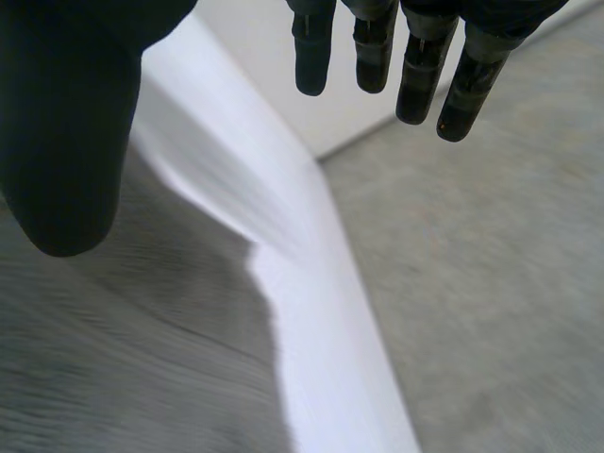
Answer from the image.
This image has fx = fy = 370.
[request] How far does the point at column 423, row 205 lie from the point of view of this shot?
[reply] 72 cm
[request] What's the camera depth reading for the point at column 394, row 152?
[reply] 81 cm
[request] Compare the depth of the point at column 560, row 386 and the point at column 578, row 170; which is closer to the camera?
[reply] the point at column 560, row 386
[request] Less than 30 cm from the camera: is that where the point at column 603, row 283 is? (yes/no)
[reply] no
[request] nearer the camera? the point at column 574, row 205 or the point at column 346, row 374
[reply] the point at column 346, row 374
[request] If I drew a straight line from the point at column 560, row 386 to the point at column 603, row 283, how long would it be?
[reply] 16 cm
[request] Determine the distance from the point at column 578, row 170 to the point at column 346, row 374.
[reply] 51 cm
